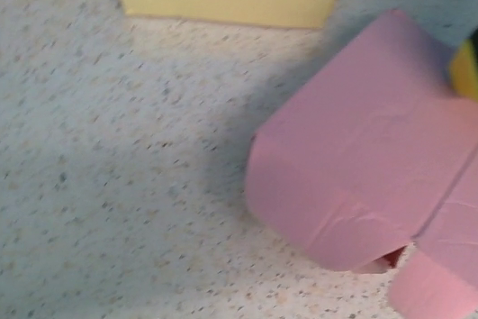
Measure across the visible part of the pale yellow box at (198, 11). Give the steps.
True size: about 14.8 cm
Endpoints: (124, 11), (330, 11)
Size in the image = 330 - 124 = 206 px
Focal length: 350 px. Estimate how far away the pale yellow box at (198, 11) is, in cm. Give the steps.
Distance = focal length * true size / size in the image = 350 * 14.8 / 206 = 25.1 cm
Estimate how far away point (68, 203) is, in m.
0.203
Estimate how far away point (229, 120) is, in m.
0.240
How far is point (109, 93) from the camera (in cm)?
22.6
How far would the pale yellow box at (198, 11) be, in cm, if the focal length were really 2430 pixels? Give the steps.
Distance = focal length * true size / size in the image = 2430 * 14.8 / 206 = 174.6 cm
